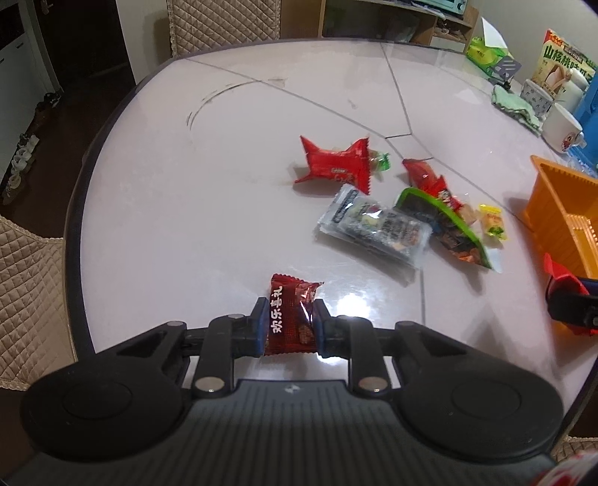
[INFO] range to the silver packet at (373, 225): 204 mm
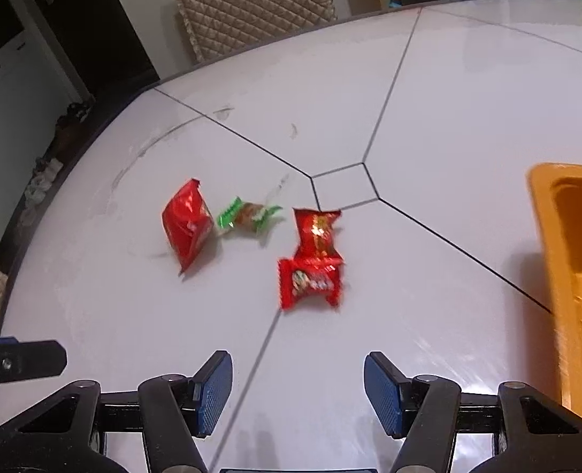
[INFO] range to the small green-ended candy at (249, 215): 293 mm
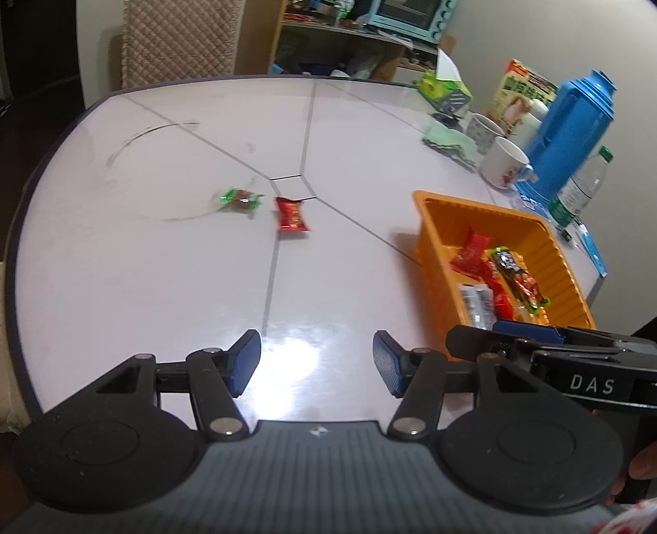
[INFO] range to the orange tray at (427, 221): 321 mm
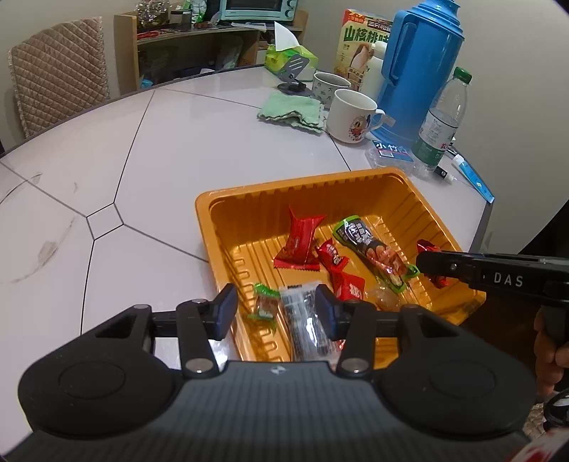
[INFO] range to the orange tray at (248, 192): 263 mm
